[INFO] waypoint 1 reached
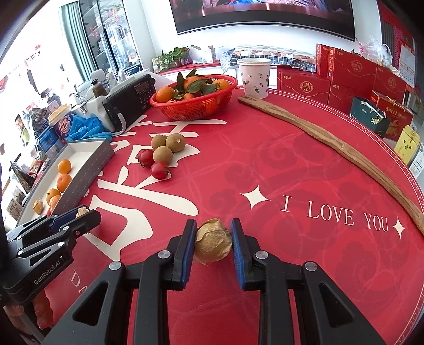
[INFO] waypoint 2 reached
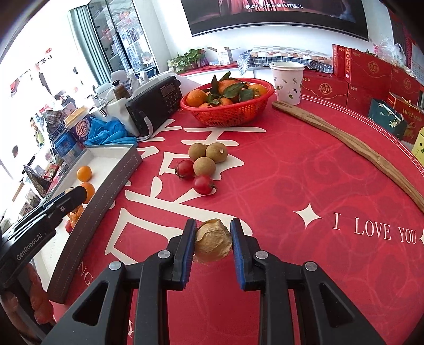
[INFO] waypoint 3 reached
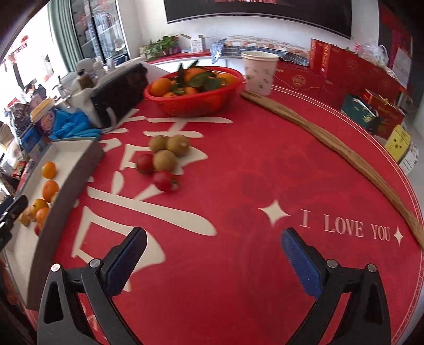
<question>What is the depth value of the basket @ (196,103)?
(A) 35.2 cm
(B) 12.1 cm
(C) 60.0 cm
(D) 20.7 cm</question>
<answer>D</answer>
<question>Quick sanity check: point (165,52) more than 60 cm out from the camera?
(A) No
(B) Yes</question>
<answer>B</answer>
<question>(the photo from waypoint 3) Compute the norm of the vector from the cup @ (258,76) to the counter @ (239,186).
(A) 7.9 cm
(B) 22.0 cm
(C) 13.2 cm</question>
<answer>B</answer>
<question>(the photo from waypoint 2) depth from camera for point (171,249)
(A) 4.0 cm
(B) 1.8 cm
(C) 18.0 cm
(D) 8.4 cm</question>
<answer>D</answer>
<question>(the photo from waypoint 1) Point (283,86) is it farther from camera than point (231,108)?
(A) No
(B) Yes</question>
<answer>B</answer>
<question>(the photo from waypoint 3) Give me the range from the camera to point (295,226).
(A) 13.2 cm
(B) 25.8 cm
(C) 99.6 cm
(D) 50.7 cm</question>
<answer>A</answer>
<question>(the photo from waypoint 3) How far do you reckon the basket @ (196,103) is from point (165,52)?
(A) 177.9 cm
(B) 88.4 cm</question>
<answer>A</answer>
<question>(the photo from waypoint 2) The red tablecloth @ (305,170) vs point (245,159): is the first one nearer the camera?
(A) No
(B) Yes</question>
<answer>B</answer>
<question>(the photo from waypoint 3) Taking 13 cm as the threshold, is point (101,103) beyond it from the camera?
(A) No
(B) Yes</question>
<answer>B</answer>
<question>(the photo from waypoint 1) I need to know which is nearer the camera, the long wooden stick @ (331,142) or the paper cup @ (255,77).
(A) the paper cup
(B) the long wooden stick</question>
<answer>B</answer>
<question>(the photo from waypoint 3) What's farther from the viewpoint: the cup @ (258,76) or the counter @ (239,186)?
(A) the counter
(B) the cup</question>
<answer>B</answer>
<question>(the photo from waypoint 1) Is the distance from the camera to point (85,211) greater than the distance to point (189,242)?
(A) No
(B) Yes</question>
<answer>B</answer>
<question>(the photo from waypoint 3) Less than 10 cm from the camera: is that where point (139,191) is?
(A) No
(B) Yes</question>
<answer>A</answer>
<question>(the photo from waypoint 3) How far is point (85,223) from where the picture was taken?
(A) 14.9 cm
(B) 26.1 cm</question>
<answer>A</answer>
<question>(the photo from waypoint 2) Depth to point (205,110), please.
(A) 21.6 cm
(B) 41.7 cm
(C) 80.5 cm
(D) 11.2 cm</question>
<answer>A</answer>
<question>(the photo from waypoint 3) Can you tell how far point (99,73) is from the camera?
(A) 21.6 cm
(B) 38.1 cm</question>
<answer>A</answer>
